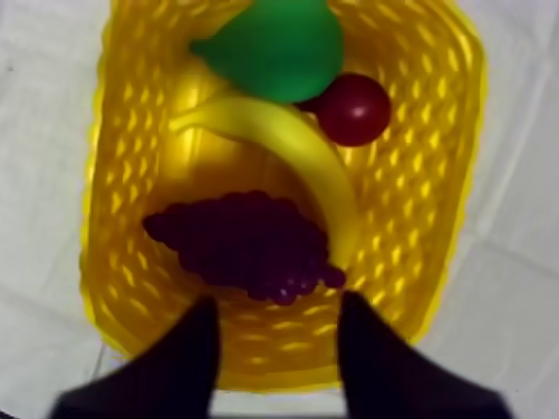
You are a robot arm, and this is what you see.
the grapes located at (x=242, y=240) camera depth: 243 millimetres
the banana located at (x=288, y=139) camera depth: 247 millimetres
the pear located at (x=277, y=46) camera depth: 214 millimetres
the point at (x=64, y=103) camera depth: 255 millimetres
